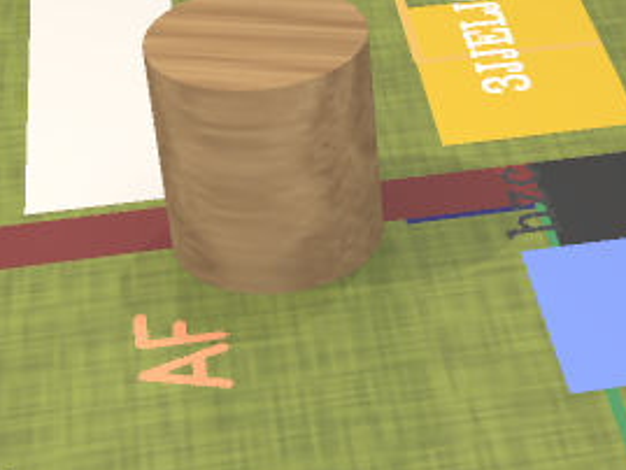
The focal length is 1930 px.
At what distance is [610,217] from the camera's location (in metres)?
0.564

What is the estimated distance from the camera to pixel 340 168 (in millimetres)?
533

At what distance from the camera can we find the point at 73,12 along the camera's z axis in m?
0.700

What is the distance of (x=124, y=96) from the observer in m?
0.647

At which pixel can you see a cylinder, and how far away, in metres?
[266,136], 0.518 metres
